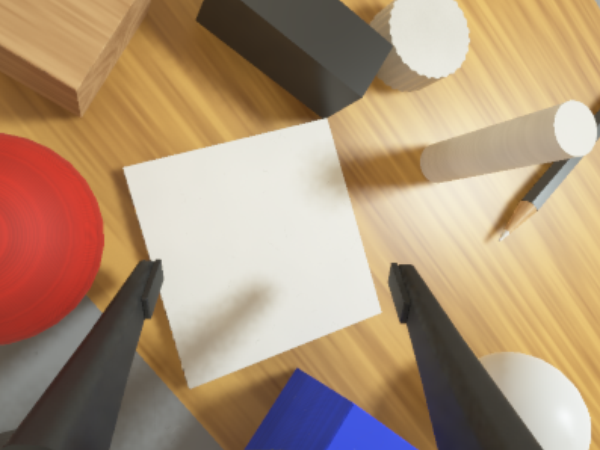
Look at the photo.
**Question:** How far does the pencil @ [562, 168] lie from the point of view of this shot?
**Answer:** 27 centimeters

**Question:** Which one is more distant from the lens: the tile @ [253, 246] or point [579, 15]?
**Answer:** point [579, 15]

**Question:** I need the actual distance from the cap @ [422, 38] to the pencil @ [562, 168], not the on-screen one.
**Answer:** 11 centimeters

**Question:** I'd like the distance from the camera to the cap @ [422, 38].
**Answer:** 23 centimeters

